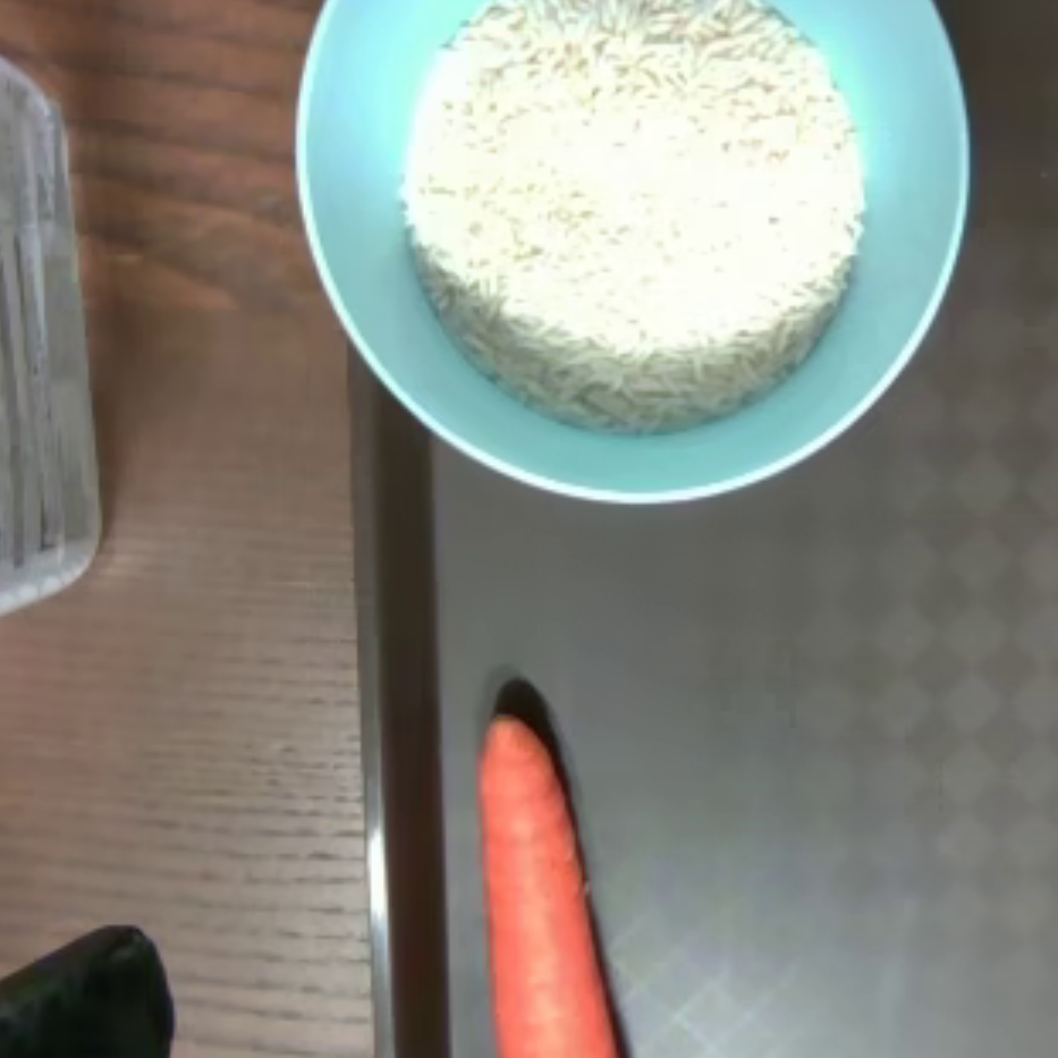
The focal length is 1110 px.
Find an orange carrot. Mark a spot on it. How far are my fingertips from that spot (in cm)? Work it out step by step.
Where the fingertips would meet: pixel (685, 987), depth ≈ 9.5 cm
Orange carrot: pixel (556, 974), depth ≈ 24.9 cm
Ahead = object depth - fingertip depth = 24.9 - 9.5 = 15.4 cm
Right of the fingertips ≈ -3.1 cm
Down from the fingertips ≈ 5.2 cm
Distance = sqrt(ahead^2 + right^2 + down^2) = sqrt(15.4^2 + (-3.1)^2 + 5.2^2) = 16.5 cm
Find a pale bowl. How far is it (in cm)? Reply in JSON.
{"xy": [627, 222], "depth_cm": 23.1}
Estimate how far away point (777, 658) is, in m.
0.262
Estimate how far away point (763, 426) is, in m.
0.224
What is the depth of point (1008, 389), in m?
0.256
